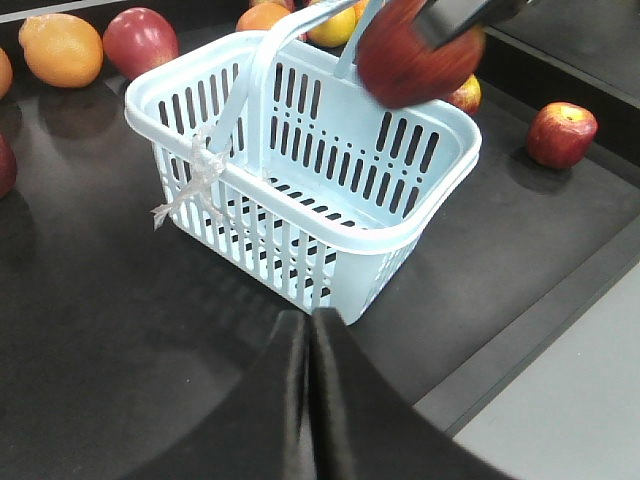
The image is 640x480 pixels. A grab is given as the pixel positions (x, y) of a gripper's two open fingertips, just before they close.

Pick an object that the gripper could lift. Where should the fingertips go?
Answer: [[523, 122], [596, 150]]

